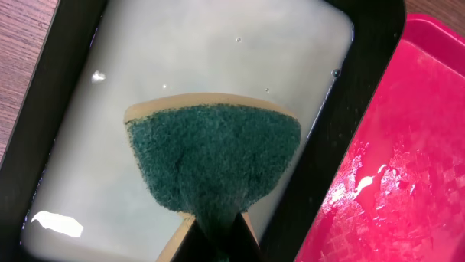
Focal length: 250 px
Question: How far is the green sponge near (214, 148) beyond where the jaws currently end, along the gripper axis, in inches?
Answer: 0.3 in.

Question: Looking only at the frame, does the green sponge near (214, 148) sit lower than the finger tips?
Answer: No.

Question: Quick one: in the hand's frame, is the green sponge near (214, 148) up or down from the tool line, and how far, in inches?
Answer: Up by 1.2 in.

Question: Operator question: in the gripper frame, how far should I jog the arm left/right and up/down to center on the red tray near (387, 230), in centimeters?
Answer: Right by 15.7 cm; down by 10.6 cm.

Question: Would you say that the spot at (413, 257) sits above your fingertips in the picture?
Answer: No.

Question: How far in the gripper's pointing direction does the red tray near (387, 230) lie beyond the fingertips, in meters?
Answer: 0.099 m.

